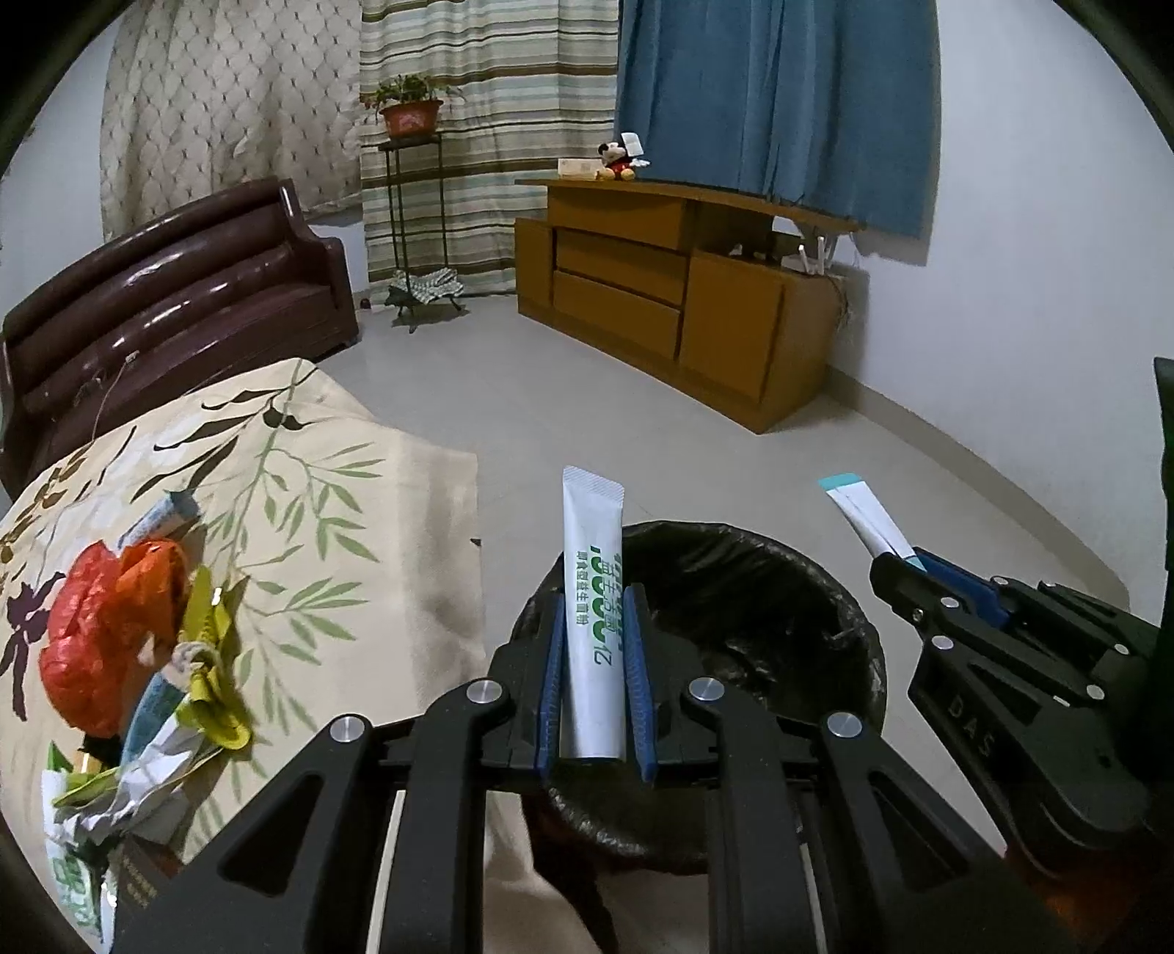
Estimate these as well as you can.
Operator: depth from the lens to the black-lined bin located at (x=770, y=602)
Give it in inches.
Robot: Approx. 12.8 in.
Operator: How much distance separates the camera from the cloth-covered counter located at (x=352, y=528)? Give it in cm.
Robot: Approx. 18.5 cm.
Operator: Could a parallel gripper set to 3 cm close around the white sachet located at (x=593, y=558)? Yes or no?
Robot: Yes.
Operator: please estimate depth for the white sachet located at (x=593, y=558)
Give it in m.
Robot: Approx. 0.126 m.
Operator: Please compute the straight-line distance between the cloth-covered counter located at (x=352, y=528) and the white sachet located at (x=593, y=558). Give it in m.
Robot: Approx. 0.125 m.
